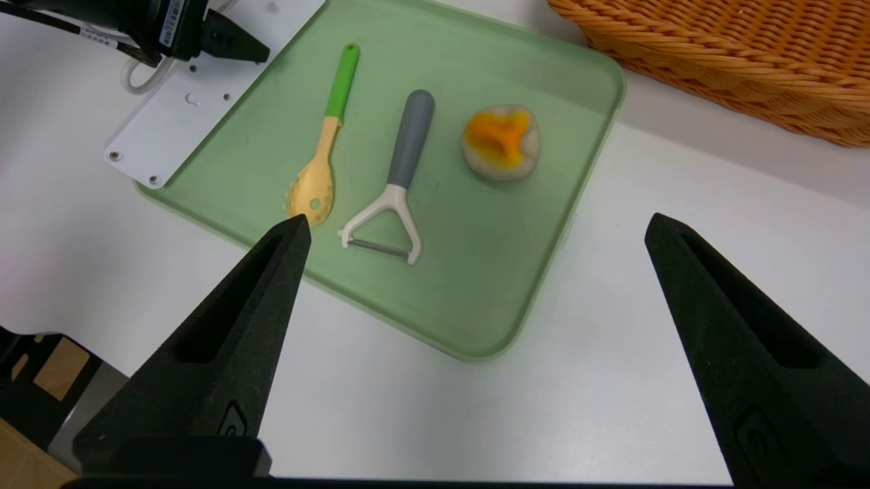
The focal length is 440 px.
To sit at the horizontal centre of the frame, the wicker basket located at (765,55) should move left.
If the robot picked up the wicker basket located at (765,55), it would carry it to the tray located at (457,299) by moving it to the left in the frame.
To reach the wicker basket located at (765,55), the food would have to move horizontally in the image, toward the right.
In this shot, the vertical image direction of the food with respect to the wicker basket located at (765,55) is down.
Vertical direction in the photo, the food to the tray located at (457,299): down.
The vertical direction in the picture that takes the peeler to the tray located at (457,299) is down.
Carrying the wicker basket located at (765,55) to the peeler means a horizontal move to the left in the frame.
